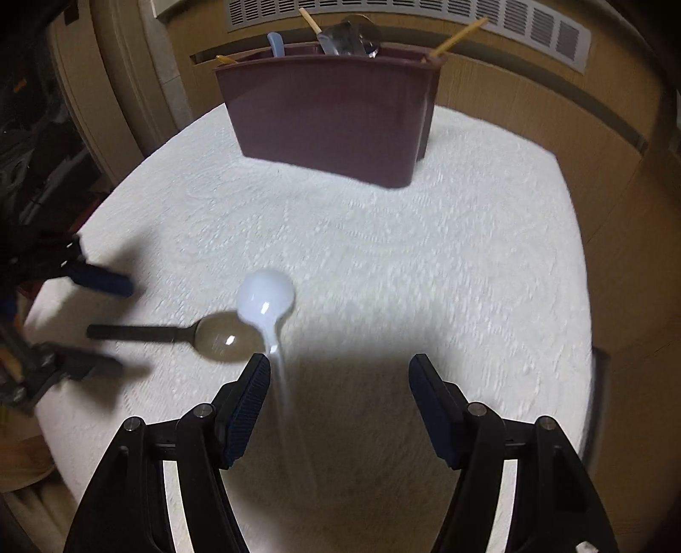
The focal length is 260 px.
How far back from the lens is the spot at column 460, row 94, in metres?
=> 0.270 metres
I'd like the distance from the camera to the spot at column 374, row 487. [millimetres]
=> 95 millimetres
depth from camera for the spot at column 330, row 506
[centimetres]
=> 9.1 centimetres
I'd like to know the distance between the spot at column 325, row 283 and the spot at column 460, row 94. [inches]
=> 13.9 inches
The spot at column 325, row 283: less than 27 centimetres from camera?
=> yes
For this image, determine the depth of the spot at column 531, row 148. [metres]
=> 0.246 metres
